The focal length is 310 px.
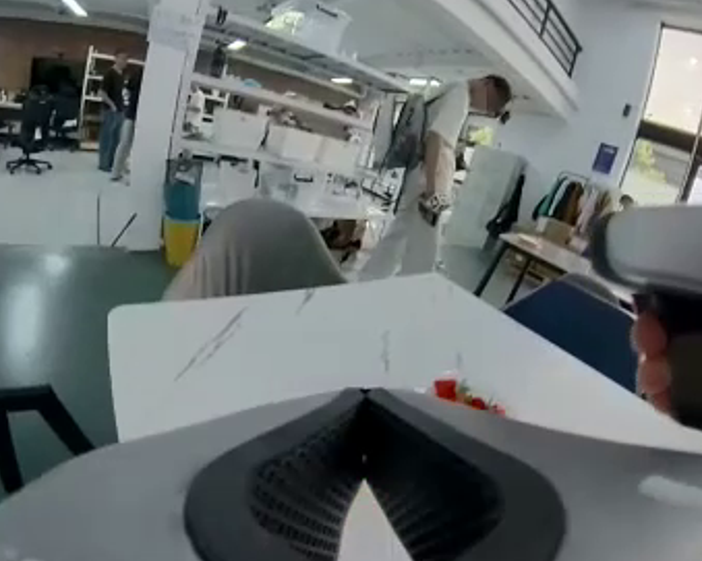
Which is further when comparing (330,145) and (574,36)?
(574,36)

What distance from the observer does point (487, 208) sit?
4.78 metres

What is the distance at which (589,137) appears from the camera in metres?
3.69

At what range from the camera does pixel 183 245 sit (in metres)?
1.72

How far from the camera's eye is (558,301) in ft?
2.46

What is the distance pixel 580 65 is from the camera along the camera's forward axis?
3.51 metres

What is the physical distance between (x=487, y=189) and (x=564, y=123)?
1.67m

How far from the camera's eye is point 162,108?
1.46 m

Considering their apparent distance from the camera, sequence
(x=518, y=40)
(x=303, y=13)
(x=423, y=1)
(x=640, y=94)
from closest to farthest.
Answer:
(x=303, y=13) < (x=423, y=1) < (x=518, y=40) < (x=640, y=94)

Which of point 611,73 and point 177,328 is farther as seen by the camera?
point 611,73

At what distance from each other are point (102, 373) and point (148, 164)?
3.922ft

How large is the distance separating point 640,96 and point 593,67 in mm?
892

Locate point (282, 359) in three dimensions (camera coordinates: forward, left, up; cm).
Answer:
(37.8, 8.3, -9.7)

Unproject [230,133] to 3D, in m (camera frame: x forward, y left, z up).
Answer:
(1.845, 0.801, 0.946)

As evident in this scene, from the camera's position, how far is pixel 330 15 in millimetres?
1689

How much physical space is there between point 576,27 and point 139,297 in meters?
6.55

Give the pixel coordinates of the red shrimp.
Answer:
(469, 394)

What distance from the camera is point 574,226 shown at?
3.82 m
